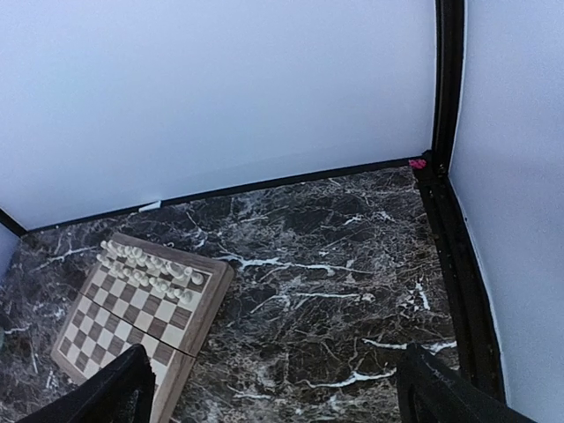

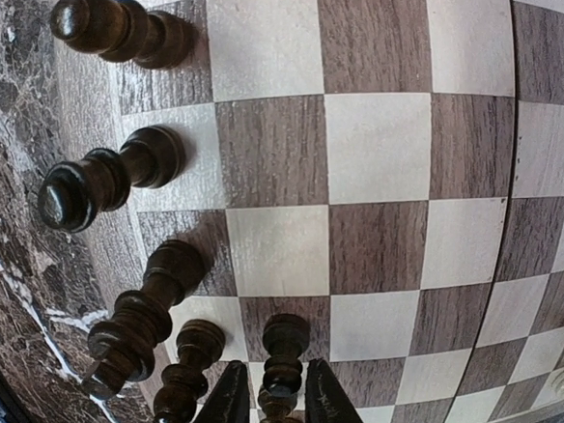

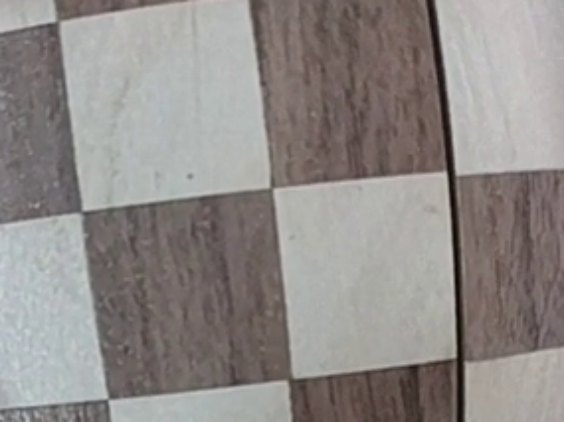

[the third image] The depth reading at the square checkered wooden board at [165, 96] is 102 mm.
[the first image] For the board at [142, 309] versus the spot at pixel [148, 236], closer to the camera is the board at [142, 309].
